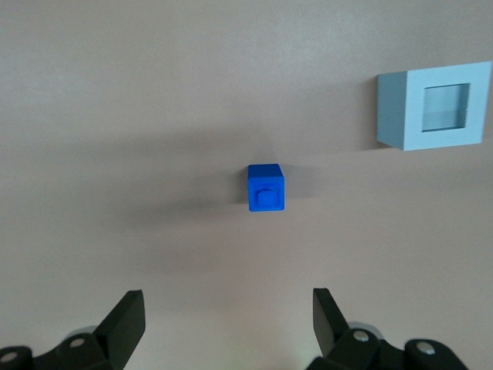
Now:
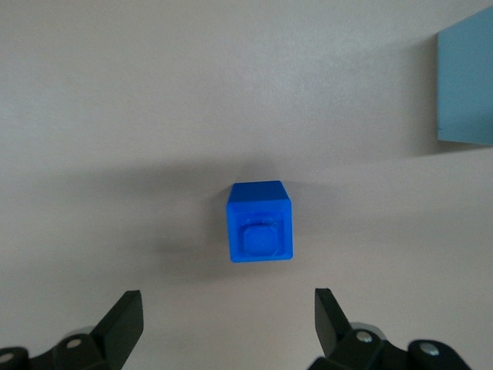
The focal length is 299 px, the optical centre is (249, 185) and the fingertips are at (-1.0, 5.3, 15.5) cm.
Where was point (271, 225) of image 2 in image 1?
[272, 190]
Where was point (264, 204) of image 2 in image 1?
[269, 178]
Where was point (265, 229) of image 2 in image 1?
[269, 193]
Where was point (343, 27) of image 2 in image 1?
[318, 68]
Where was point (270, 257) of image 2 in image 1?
[271, 208]
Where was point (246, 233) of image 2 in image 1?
[258, 195]
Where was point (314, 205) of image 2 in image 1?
[299, 179]
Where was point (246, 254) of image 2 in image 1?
[258, 207]
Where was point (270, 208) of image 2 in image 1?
[273, 181]
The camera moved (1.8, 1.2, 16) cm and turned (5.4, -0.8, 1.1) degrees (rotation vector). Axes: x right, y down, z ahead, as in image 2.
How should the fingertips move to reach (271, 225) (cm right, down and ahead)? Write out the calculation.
Same point in image 1: (272, 190)
Lens distortion: small
Corrected for the turn = (272, 190) rotated by (-5.4, 0.8, -1.1) degrees = (277, 218)
Disparity in y = 218 − 225 = -7 px, too small to triangulate
Estimated depth ≈ 20.6 cm
Right of the camera = (x − centre x) × depth / focal length = (271 − 249) × 20.6 / 299 = 1.5 cm
Down from the camera = (y − centre y) × depth / focal length = (225 − 185) × 20.6 / 299 = 2.8 cm
Offset = (right, down, depth) − fingertips = (1.5, 2.8, 20.6) − (-1.0, 5.3, 15.5) = (2.5, -2.5, 5.1) cm
If I closed now, would that point be between the fingertips? no
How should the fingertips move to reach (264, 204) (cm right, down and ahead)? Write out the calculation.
Same point in image 1: (269, 178)
Lens distortion: small
Corrected for the turn = (269, 178) rotated by (-5.4, 0.8, -1.1) degrees = (273, 206)
Disparity in x = 273 − 264 = 9 px, too small to triangulate
Estimated depth ≈ 20.6 cm
Right of the camera = (x − centre x) × depth / focal length = (264 − 249) × 20.6 / 299 = 1.0 cm
Down from the camera = (y − centre y) × depth / focal length = (204 − 185) × 20.6 / 299 = 1.3 cm
Offset = (right, down, depth) − fingertips = (1.0, 1.3, 20.6) − (-1.0, 5.3, 15.5) = (2.0, -4.0, 5.1) cm
If I closed now, would that point be between the fingertips? no
